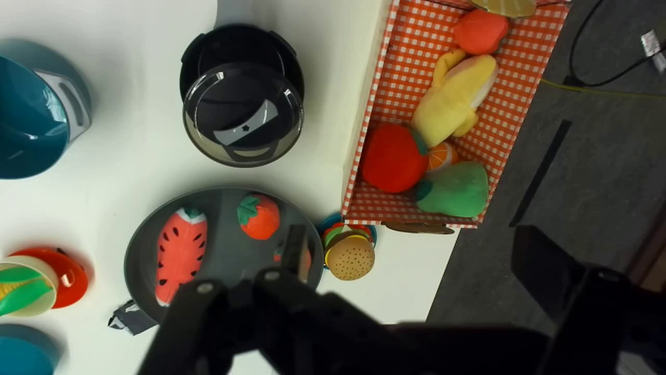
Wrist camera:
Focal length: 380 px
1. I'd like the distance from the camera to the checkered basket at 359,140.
0.392 m
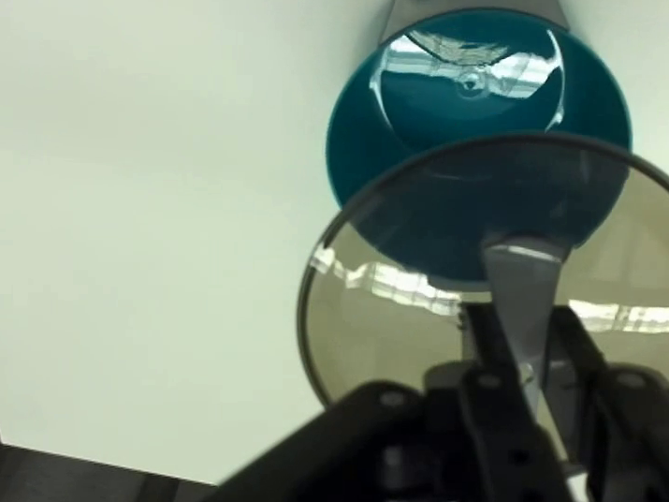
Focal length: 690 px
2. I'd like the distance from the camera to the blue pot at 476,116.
0.321 m
